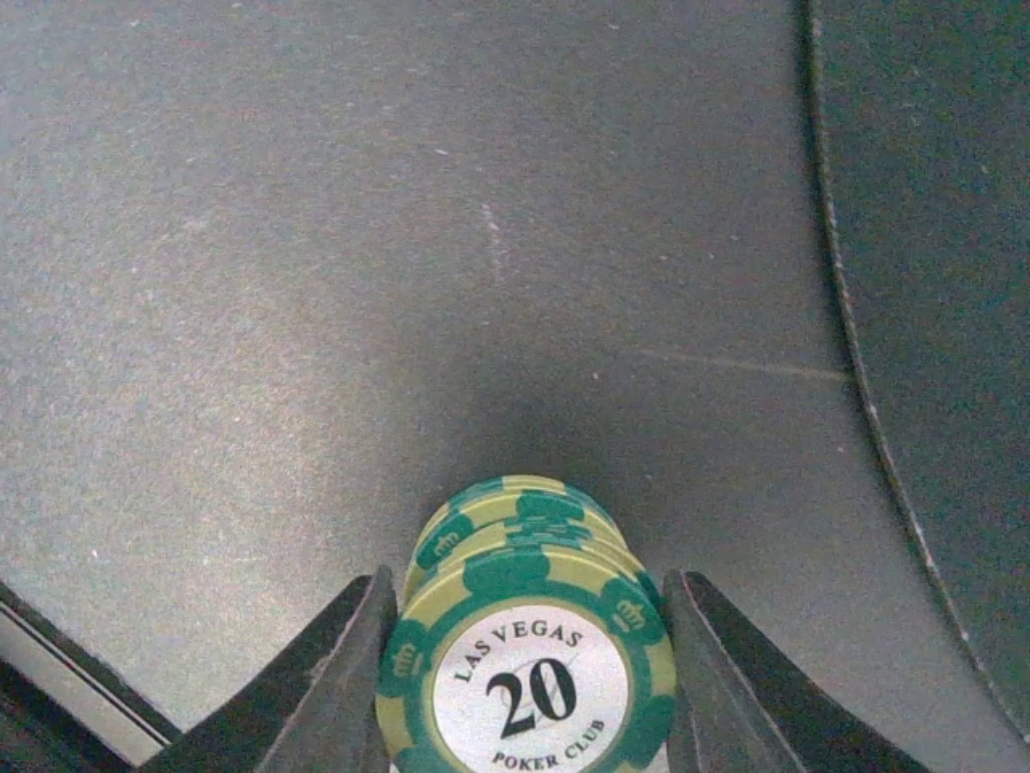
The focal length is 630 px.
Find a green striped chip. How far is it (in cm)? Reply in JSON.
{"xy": [527, 661], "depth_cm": 7.4}
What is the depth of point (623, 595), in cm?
7.4
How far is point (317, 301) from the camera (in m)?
0.106
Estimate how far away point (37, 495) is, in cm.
11.1
